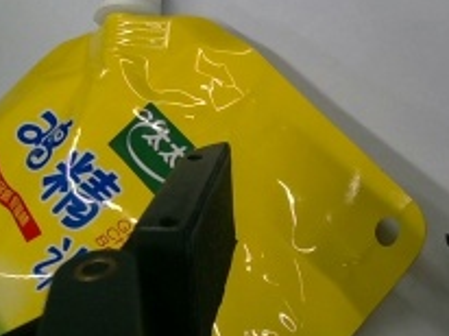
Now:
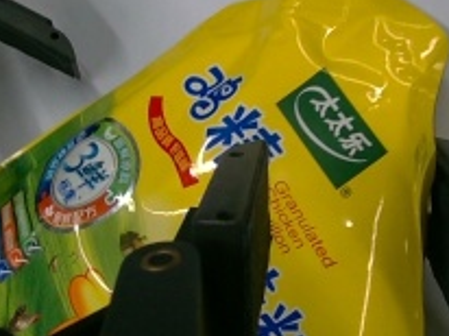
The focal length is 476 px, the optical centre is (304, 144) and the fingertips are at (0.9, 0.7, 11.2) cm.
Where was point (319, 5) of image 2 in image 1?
[140, 39]
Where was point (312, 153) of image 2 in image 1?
[150, 187]
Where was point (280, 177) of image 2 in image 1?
[121, 216]
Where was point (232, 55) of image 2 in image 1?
[63, 98]
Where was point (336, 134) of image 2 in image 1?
[171, 165]
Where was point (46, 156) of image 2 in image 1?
out of view
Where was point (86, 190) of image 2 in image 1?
out of view
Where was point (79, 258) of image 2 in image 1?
out of view
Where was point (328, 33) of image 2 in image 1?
[151, 66]
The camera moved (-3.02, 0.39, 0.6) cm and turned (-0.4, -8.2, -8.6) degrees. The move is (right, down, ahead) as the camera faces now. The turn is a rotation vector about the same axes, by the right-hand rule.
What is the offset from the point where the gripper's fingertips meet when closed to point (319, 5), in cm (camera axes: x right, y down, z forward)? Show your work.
Match in image 1: (140, 39)
Lens distortion: small
Without the rotation = (140, 39) rotated by (0.4, 8.2, 8.6) degrees = (230, 22)
Parallax in x = 230 - 319 = -89 px
Pixels from centre = 230 - 304 = -74 px
Depth = (focal length × move right - pixels from centre × move ahead) / parallax = (476 × (-3.02) - (-74) × 0.6) / (-89) = (-1437.52 - (-44.4)) / (-89) = -1393.12 / (-89) = 15.7 cm
Right of the camera = (x - centre x) × depth / focal length = (319 - 304) × 15.7 / 476 = 0.5 cm
Down from the camera = (y - centre y) × depth / focal length = (5 - 144) × 15.7 / 476 = -4.6 cm
From the fingertips = (right, down, depth) - fingertips = (0.5, -4.6, 15.7) - (0.9, 0.7, 11.2) = (-0.4, -5.3, 4.5) cm
Between the fingers? no
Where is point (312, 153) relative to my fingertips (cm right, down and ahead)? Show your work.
Match in image 1: (150, 187)
Lens distortion: small
Without the rotation = (150, 187) rotated by (0.4, 8.2, 8.6) degrees = (218, 165)
Parallax in x = 218 - 312 = -94 px
Pixels from centre = 218 - 304 = -86 px
Depth = (focal length × move right - pixels from centre × move ahead) / parallax = (476 × (-3.02) - (-86) × 0.6) / (-94) = (-1437.52 - (-51.6)) / (-94) = -1385.92 / (-94) = 14.7 cm
Right of the camera = (x - centre x) × depth / focal length = (312 - 304) × 14.7 / 476 = 0.2 cm
Down from the camera = (y - centre y) × depth / focal length = (153 - 144) × 14.7 / 476 = 0.3 cm
From the fingertips = (right, down, depth) - fingertips = (0.2, 0.3, 14.7) - (0.9, 0.7, 11.2) = (-0.7, -0.4, 3.5) cm
Between the fingers? no
